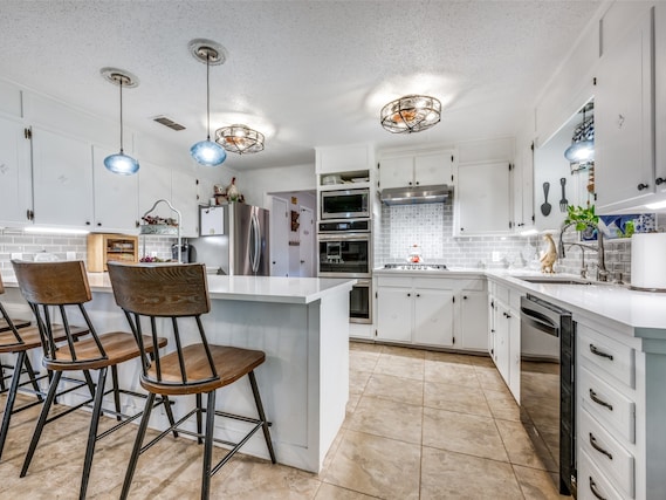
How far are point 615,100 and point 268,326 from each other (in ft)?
6.75

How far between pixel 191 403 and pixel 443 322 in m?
2.49

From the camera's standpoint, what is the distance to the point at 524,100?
2600 mm

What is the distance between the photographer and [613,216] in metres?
1.92

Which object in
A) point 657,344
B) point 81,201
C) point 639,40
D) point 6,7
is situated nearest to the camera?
point 657,344

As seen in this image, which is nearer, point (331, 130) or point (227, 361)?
point (227, 361)

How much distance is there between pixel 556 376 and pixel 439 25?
6.32 ft

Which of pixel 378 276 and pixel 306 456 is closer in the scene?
pixel 306 456

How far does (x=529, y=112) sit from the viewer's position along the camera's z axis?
2.77 metres

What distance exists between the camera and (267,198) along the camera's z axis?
15.6 ft

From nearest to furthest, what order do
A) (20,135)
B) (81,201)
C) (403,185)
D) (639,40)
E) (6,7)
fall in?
(639,40) < (6,7) < (20,135) < (81,201) < (403,185)

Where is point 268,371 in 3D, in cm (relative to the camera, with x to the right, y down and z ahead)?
(-33, 63, 156)

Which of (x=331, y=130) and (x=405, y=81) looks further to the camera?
(x=331, y=130)

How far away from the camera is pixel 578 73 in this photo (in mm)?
1905

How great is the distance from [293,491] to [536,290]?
1574 millimetres

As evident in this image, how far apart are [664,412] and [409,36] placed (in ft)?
6.70

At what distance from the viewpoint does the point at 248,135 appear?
8.85 feet

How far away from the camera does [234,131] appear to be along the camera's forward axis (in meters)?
2.65

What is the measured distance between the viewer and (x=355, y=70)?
2.16 m

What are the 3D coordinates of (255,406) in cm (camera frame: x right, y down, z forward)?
(-41, 83, 159)

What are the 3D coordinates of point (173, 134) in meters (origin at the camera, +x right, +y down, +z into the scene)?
(-1.76, -1.27, 3.30)

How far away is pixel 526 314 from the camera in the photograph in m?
1.72

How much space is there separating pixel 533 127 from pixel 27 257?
4.50 m
